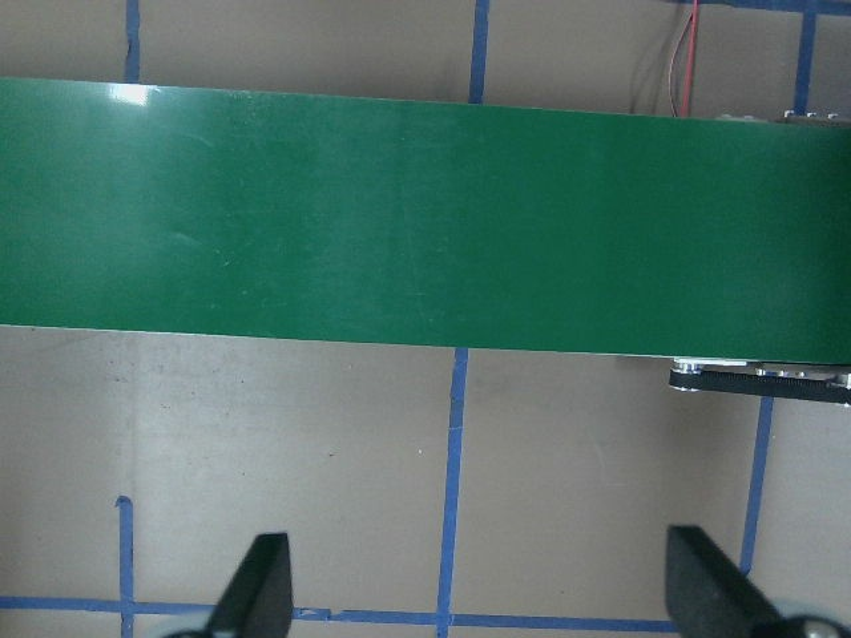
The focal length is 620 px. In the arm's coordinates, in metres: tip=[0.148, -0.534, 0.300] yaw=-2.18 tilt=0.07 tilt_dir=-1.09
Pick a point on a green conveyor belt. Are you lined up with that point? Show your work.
Green conveyor belt: at (205, 212)
Going straight down, the gripper lands at: (433, 375)
Gap right in the picture ≈ -0.139 m
Gap up in the picture ≈ 0.115 m
Picture right, in the arm's axes = (cos(yaw), sin(yaw)) = (cos(-2.18), sin(-2.18)) = (-0.572, -0.820)
Picture up, in the arm's axes = (-sin(yaw), cos(yaw)) = (0.820, -0.572)
Move = gap right × picture right + gap up × picture up = -0.139 × (-0.572, -0.820) + 0.115 × (0.820, -0.572) = (0.174, 0.048) m
Goal = tip + move = (0.148, -0.534) + (0.174, 0.048) = (0.322, -0.486) m
Length of the move = √(0.174² + 0.048²) = 0.180 m
Lined up (within 0.02 m)? 0.180 ≥ 0.02, so no
